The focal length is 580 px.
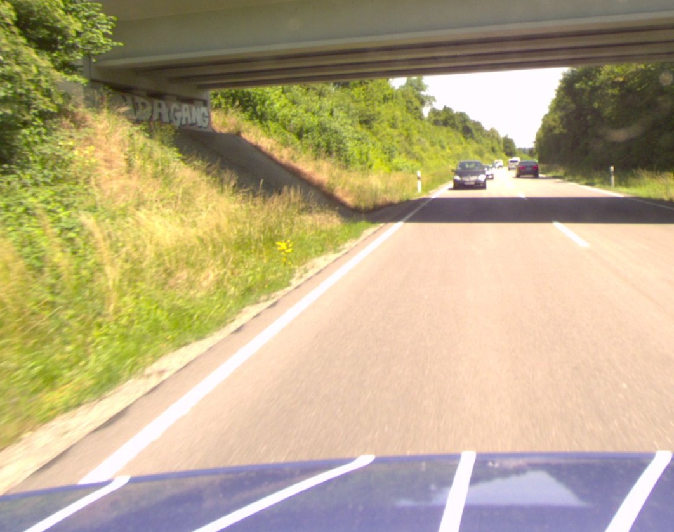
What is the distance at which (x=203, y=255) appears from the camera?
845 cm

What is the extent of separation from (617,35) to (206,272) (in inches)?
505

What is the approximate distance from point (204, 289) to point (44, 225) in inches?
151

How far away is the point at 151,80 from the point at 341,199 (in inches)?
346

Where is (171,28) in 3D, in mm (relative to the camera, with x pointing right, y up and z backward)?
(-4937, 7357, -18485)

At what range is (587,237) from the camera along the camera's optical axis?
10903 millimetres

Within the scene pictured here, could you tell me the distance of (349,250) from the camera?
1188 centimetres

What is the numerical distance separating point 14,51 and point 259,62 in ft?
33.1

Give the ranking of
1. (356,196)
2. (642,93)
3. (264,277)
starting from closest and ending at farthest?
(264,277) → (356,196) → (642,93)

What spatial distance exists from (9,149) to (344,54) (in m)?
10.0

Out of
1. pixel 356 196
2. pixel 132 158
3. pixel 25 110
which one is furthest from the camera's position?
pixel 356 196

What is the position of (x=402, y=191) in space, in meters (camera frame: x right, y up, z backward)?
(3.11, 3.34, -26.32)

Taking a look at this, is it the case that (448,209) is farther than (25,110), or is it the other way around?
(448,209)

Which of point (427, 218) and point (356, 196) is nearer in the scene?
point (427, 218)

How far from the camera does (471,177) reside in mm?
29112

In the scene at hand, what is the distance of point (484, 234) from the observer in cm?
1240

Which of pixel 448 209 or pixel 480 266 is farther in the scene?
pixel 448 209

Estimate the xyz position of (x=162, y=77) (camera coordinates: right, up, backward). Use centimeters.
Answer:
(-594, 676, -2161)

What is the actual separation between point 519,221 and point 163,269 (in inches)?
359

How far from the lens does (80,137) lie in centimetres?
1337

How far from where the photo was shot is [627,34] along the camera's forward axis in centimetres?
1404

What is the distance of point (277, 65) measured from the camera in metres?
19.2

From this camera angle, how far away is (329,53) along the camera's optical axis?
53.7ft
